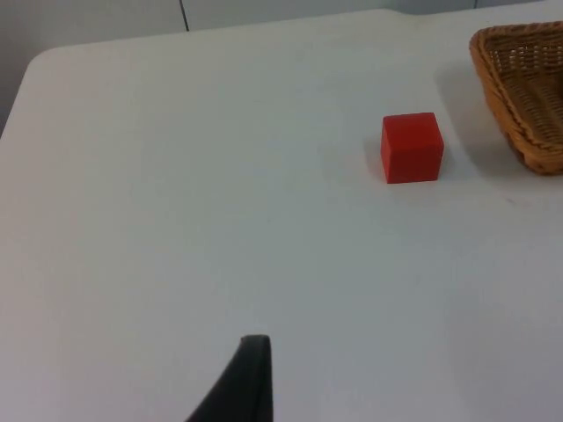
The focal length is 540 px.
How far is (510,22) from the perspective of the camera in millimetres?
714

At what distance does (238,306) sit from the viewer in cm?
46.0

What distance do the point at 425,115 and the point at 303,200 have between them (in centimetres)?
14.4

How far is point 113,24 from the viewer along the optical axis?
740mm

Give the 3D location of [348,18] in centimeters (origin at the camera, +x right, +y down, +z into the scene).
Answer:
(8.8, -28.1, 75.1)

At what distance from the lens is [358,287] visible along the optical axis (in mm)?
464

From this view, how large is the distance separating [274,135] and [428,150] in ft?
0.584

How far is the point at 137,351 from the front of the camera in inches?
17.27

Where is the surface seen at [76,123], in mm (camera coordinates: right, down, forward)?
(-246, -115, 642)

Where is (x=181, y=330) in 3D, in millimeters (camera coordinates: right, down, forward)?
(-86, 91, 449)

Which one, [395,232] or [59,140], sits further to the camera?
[59,140]

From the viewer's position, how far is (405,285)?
46.2 centimetres

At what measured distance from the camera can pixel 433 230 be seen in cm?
49.9

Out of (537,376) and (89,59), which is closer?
(537,376)

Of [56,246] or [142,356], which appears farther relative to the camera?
[56,246]

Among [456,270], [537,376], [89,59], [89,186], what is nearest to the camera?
[537,376]

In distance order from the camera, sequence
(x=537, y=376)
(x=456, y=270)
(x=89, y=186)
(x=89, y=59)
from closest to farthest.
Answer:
(x=537, y=376), (x=456, y=270), (x=89, y=186), (x=89, y=59)

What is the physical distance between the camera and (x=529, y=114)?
57.2 cm

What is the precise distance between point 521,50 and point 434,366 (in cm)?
38.4

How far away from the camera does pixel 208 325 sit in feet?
1.475

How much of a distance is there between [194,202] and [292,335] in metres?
0.182

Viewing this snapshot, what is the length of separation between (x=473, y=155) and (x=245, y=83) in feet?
0.939

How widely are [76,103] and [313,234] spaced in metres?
0.360
